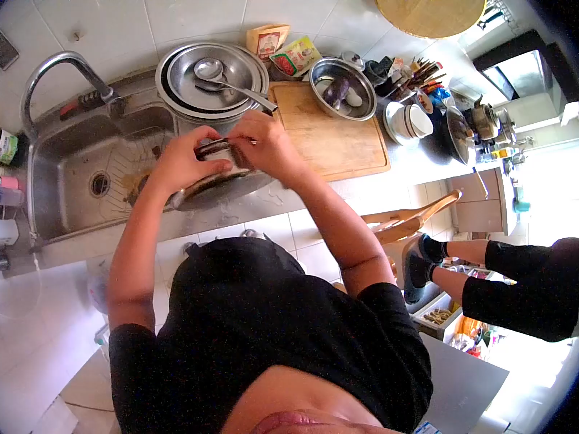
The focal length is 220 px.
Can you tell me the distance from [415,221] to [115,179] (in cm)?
109.5

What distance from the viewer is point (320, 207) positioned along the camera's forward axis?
1.081 ft

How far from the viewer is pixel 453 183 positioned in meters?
2.049

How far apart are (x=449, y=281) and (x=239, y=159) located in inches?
35.37

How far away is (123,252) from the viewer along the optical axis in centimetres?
24.8

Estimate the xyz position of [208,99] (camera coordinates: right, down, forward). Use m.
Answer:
(-0.222, -0.339, 0.538)

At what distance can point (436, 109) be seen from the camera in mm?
904

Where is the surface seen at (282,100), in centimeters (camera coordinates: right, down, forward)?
(-1.2, -34.3, 58.4)

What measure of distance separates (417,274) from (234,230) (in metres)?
1.091

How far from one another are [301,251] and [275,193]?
3.106 feet

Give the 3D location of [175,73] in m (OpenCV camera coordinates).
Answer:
(-0.297, -0.398, 0.450)

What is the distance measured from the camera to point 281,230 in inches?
57.00

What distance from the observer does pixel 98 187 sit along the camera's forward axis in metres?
0.587

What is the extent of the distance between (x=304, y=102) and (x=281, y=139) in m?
0.411

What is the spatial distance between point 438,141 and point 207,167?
4.067 ft

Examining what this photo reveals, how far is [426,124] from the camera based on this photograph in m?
0.701

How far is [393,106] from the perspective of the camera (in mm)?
732

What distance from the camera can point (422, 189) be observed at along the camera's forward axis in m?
1.923
